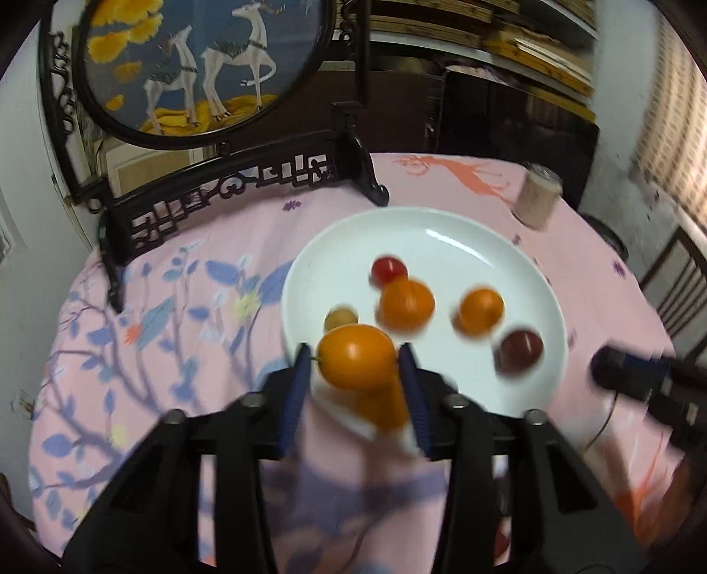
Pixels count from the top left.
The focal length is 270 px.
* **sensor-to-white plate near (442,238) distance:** 0.298 m
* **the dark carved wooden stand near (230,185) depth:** 0.310 m
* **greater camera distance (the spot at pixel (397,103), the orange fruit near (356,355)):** the spot at pixel (397,103)
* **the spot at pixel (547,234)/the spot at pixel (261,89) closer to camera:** the spot at pixel (261,89)
